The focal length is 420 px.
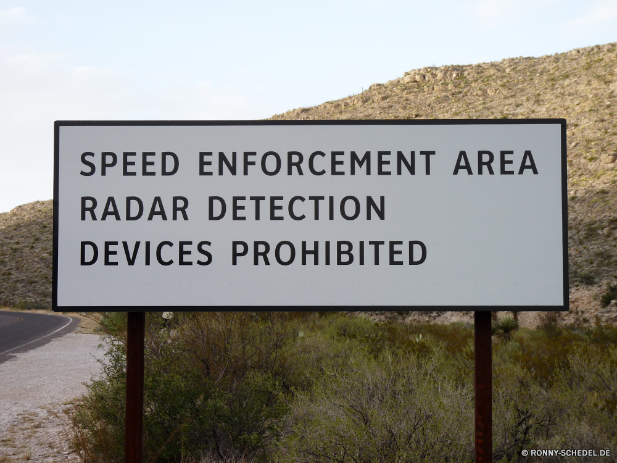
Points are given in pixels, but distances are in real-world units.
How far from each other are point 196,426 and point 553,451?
146 inches

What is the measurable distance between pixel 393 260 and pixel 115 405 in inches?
153

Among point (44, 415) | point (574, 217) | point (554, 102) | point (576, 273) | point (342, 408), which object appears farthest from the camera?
point (554, 102)

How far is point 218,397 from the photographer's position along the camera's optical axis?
5.02 metres

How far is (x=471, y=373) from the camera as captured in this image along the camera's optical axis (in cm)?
663

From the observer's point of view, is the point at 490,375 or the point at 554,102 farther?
the point at 554,102

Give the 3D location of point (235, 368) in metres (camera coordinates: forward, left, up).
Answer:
(5.90, 1.02, -1.90)

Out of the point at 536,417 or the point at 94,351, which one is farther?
the point at 94,351

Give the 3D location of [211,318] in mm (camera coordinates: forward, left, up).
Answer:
(6188, 1416, -1272)

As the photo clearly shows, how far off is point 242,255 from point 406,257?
1.21 meters

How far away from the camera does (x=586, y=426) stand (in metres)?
4.49

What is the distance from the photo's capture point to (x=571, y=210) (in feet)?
91.7

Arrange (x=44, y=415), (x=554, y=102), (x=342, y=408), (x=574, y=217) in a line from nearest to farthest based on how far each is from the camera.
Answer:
(x=342, y=408) < (x=44, y=415) < (x=574, y=217) < (x=554, y=102)

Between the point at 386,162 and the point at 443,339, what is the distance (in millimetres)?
9272

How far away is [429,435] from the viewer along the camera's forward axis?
12.6ft

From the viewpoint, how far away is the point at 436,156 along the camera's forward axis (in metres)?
3.17

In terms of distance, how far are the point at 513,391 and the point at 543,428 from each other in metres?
0.60

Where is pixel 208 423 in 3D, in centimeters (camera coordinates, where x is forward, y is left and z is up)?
(469, 111, -211)

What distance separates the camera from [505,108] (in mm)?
42438

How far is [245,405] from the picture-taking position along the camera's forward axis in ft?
16.5

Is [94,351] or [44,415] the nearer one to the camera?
[44,415]

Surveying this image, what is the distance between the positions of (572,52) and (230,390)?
5639 cm

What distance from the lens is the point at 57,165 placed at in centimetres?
316
